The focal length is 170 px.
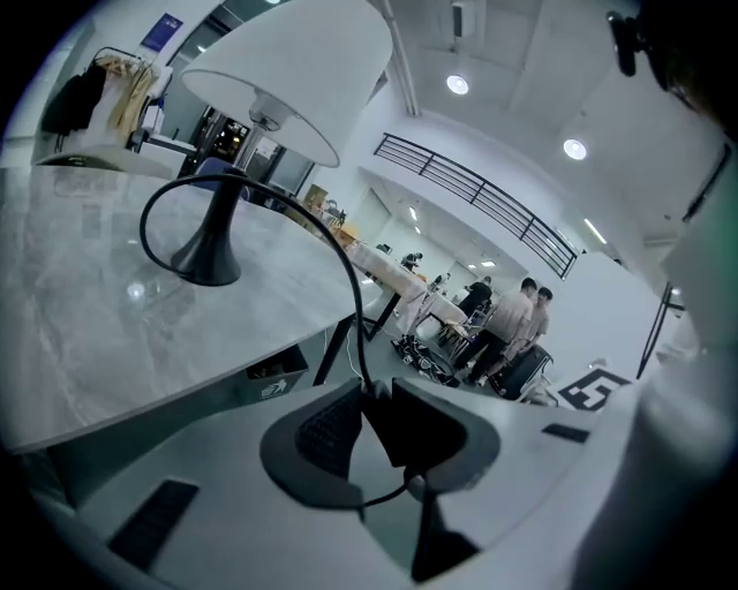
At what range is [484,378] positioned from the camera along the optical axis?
8.100 ft

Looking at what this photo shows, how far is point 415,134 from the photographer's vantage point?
377.9 cm

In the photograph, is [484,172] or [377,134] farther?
[377,134]

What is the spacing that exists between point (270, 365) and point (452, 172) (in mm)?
5182

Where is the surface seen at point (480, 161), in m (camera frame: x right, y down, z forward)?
(2.581, -3.166, 3.200)

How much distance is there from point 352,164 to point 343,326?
4.892 metres

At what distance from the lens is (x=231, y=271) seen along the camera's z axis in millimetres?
199

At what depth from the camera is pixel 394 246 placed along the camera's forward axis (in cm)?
541.4

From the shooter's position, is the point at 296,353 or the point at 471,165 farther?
the point at 471,165

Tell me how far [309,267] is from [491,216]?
460.2cm

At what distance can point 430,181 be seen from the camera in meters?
3.901

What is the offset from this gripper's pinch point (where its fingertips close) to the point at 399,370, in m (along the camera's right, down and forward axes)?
(0.254, 0.681, 1.478)

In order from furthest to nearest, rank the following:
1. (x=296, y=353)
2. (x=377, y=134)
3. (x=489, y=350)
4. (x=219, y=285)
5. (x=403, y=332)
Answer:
(x=377, y=134), (x=489, y=350), (x=403, y=332), (x=296, y=353), (x=219, y=285)

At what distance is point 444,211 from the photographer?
3.916 m

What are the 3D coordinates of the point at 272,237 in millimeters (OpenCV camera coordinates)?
(-268, -152, 424)

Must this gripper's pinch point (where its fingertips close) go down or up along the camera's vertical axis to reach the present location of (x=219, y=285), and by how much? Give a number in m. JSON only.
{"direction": "up", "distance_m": 0.065}

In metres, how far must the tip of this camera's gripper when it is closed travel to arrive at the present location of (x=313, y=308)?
0.198

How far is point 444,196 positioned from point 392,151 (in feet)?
6.457

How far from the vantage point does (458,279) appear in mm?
4889

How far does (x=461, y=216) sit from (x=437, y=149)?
6.443 ft

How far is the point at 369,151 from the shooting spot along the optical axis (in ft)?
13.293

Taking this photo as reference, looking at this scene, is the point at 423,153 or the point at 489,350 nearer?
the point at 489,350

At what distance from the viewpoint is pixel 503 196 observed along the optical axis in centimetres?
322.1

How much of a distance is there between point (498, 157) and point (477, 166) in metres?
0.557

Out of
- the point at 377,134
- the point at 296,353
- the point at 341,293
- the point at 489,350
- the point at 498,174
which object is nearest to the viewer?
the point at 341,293

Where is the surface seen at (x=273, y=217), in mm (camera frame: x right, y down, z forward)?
(-392, -307, 613)

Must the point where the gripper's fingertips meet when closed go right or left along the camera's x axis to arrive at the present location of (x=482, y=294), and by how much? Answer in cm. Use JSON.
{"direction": "right", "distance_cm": 243.8}
